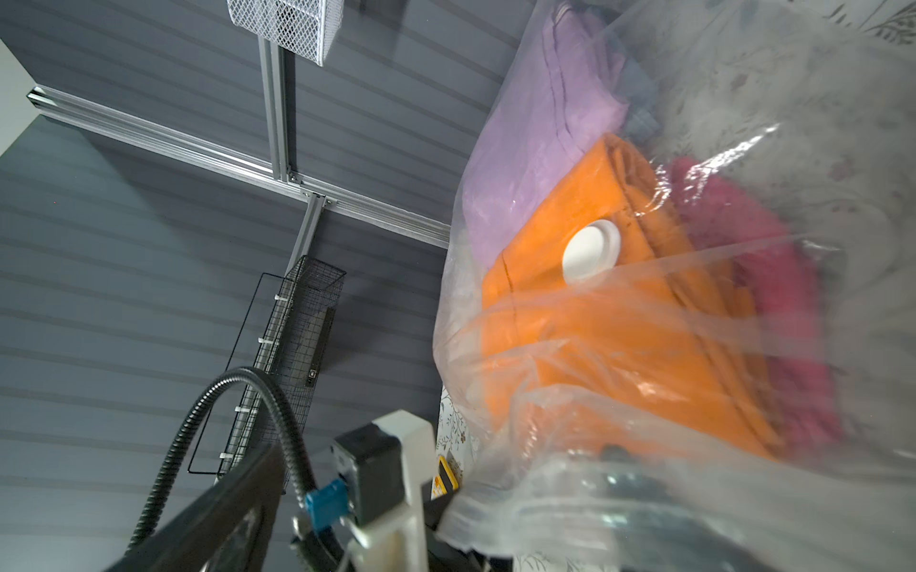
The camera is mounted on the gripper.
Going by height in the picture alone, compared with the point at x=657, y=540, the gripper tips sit higher.
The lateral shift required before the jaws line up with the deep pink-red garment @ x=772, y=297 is 19.3 cm to the right.
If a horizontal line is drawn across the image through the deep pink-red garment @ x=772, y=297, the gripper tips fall below it.
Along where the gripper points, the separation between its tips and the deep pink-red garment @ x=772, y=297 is 10.5 cm.
